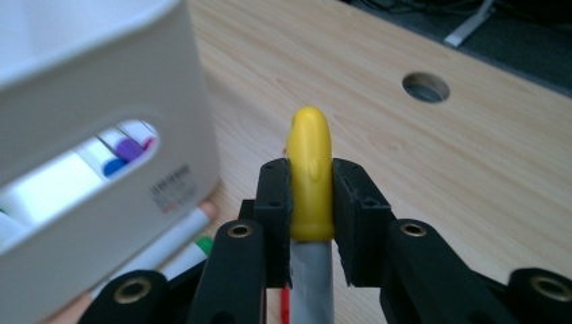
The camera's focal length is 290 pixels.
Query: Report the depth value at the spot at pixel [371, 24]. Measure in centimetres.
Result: 37.1 centimetres, roughly.
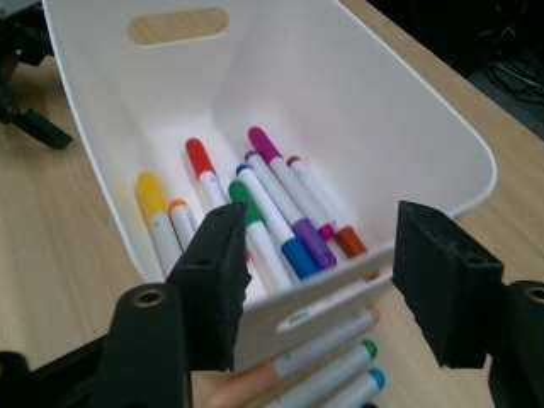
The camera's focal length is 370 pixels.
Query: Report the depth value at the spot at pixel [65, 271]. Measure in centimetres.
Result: 27.6 centimetres, roughly.
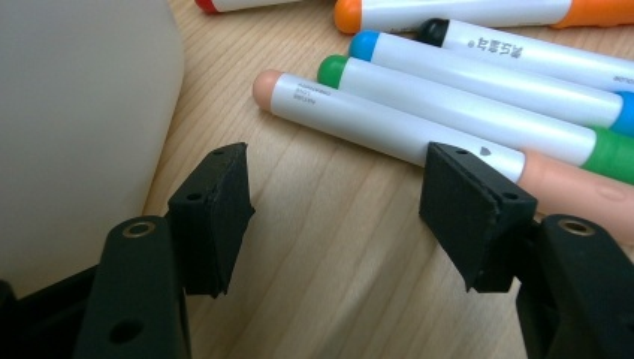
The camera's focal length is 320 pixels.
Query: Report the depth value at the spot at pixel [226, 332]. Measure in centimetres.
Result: 9.2 centimetres, roughly.
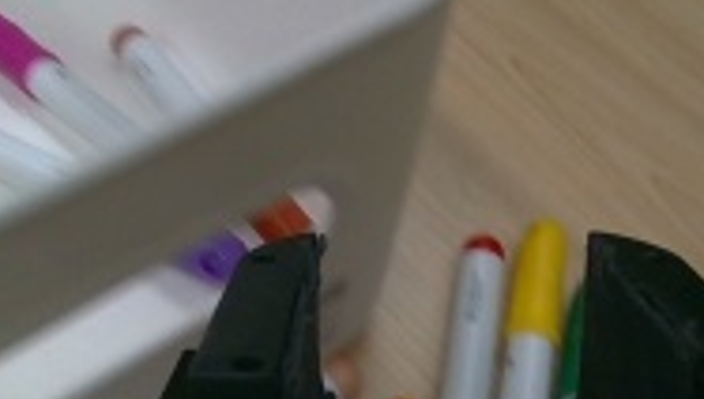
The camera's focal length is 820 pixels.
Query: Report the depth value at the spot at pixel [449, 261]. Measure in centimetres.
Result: 27.8 centimetres, roughly.
